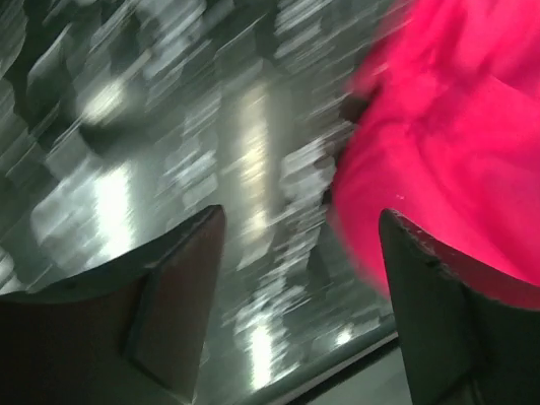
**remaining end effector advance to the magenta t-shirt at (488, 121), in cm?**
17.4 cm more.

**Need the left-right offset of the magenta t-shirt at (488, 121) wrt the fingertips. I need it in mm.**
That's 161 mm to the right.

